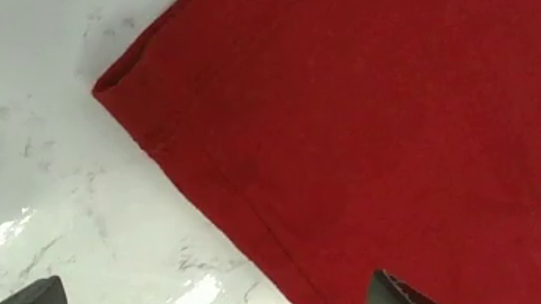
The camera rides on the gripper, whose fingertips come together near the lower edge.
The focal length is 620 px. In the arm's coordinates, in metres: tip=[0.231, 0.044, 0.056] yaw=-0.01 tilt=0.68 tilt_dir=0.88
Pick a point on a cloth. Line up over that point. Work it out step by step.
Cloth: at (435, 79)
Where the gripper would land: (141, 224)
Offset right in the image ≈ 0.111 m
Offset up in the image ≈ 0.037 m
Image right, in the arm's axes = (cos(yaw), sin(yaw)) = (cos(-0.01), sin(-0.01)) = (1.000, -0.010)
Image up, in the arm's axes = (-sin(yaw), cos(yaw)) = (0.010, 1.000)
Move = offset right × image right + offset up × image up = 0.111 × (1.000, -0.010) + 0.037 × (0.010, 1.000) = (0.111, 0.036) m
Target = tip + move = (0.231, 0.044) + (0.111, 0.036) = (0.342, 0.080) m
Distance to move = √(0.111² + 0.036²) = 0.117 m
Lined up to begin with (within 0.02 m)? 0.117 ≥ 0.02, so no
